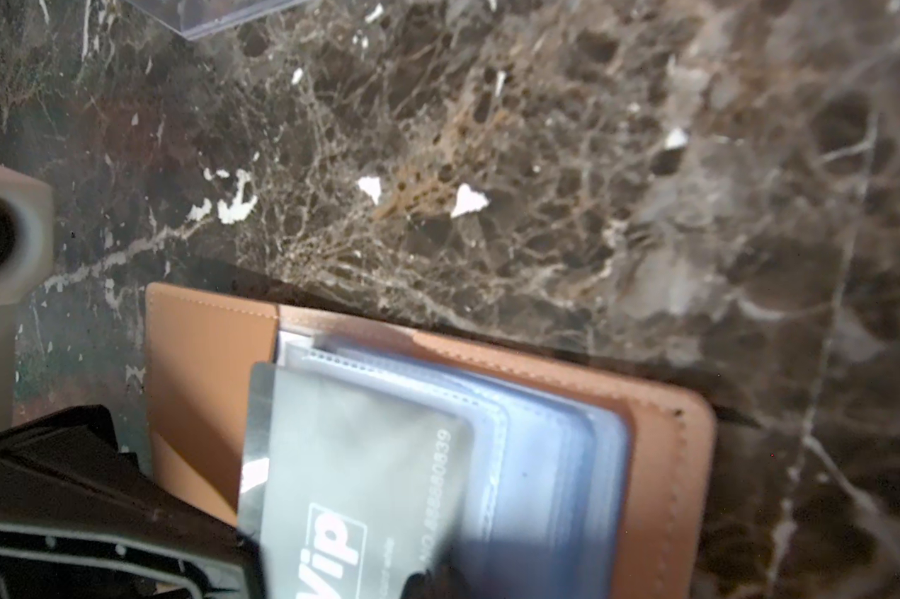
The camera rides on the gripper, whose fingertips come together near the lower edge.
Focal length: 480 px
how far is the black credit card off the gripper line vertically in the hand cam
Up: 1.1cm.

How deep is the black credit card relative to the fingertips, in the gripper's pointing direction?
~0.9cm.

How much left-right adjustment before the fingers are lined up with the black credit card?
Left: 1.7cm.

